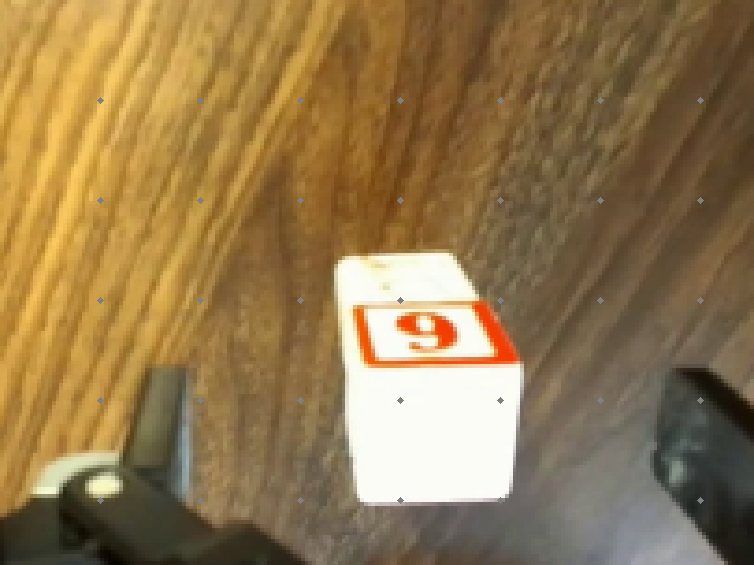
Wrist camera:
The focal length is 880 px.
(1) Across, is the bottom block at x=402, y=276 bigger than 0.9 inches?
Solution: Yep.
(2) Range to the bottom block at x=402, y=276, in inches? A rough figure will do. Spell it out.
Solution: Eight inches.
